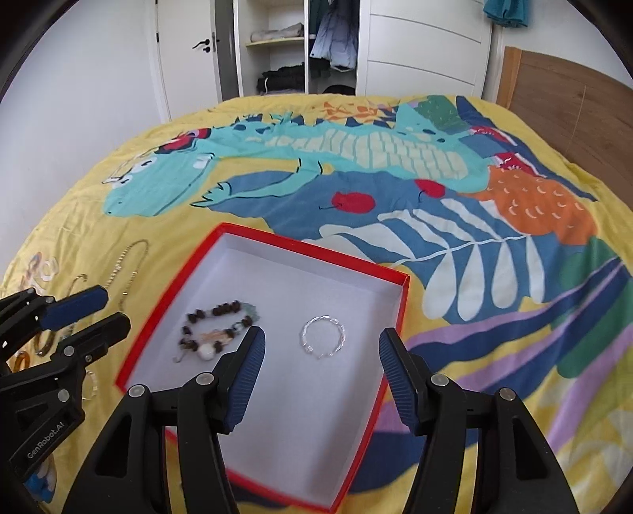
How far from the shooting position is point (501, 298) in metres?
0.218

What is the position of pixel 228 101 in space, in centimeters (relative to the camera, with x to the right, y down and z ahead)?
(-40.8, -73.1, 81.9)

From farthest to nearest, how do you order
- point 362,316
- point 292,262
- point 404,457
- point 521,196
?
point 521,196 → point 292,262 → point 362,316 → point 404,457

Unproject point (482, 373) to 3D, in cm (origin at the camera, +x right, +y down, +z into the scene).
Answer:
(14.3, 9.2, 16.9)

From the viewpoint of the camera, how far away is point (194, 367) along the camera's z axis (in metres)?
0.188

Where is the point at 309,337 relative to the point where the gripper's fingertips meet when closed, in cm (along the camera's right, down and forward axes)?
(-1.2, 2.3, 8.1)

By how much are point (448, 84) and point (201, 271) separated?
4.850ft

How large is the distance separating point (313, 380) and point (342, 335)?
4.7cm

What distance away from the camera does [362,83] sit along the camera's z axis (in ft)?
3.319

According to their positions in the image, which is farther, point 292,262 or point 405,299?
point 292,262

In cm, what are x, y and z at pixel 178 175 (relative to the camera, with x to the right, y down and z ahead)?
(-30.2, -19.9, 42.2)

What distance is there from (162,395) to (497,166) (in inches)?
23.49

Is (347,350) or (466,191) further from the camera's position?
(466,191)

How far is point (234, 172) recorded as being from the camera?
15.79 inches

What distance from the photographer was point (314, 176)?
1.239ft

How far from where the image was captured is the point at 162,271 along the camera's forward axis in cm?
25.8

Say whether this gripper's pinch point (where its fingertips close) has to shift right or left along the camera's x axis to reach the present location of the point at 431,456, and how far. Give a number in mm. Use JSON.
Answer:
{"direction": "right", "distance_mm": 26}

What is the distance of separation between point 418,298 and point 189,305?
23.2cm

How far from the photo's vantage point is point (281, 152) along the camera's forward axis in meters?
0.442

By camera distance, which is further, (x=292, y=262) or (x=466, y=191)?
(x=466, y=191)

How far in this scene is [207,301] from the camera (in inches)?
9.04

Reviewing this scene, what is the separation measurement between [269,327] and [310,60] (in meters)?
1.449

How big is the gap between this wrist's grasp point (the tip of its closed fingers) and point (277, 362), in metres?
0.088

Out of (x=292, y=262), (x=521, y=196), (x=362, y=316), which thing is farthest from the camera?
(x=521, y=196)

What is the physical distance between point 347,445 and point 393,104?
3.298 feet

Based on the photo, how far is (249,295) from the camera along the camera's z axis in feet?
0.768

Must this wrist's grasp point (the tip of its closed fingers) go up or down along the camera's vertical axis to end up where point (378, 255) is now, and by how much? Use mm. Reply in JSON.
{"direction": "up", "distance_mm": 52}
